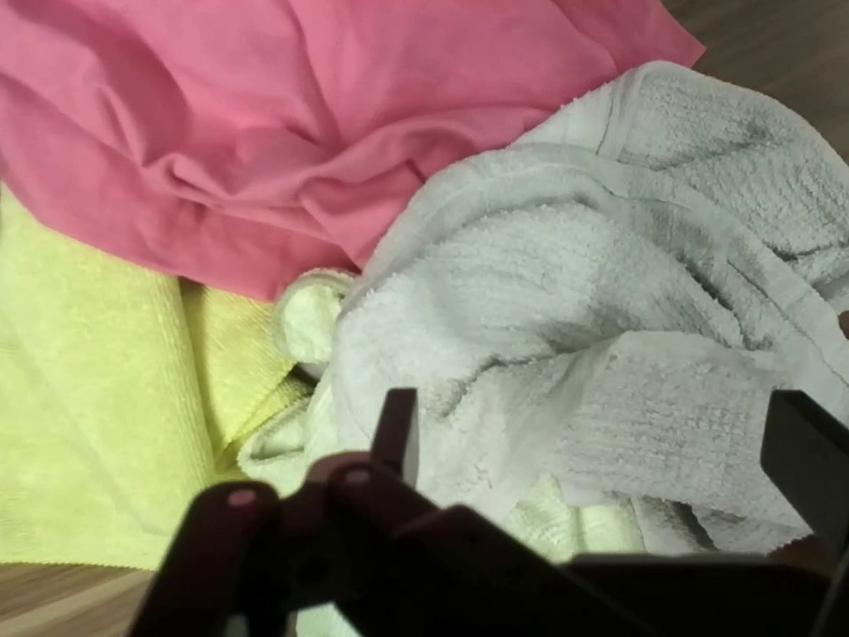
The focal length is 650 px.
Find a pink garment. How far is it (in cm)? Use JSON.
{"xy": [223, 134], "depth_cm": 23.5}
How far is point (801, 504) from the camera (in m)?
0.144
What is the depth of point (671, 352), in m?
0.207
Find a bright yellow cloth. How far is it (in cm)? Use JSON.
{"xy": [133, 372], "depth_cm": 24.8}
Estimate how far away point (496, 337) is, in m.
0.217
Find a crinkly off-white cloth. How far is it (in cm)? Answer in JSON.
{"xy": [615, 272], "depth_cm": 21.6}
